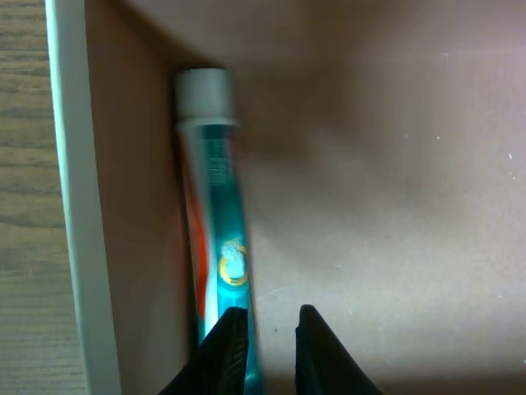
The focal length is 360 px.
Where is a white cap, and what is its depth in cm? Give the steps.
Location: (203, 83)
Edges: (176, 94), (230, 92)
Span in pixels = √((230 − 176)² + (94 − 92)²) = 54 px
Physical span ≈ 2.1 cm
Depth = focal length × physical span / span in pixels = 360 × 2.1 / 54 = 14.0 cm
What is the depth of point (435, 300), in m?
0.160
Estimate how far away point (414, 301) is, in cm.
16.1
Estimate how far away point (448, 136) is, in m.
0.156
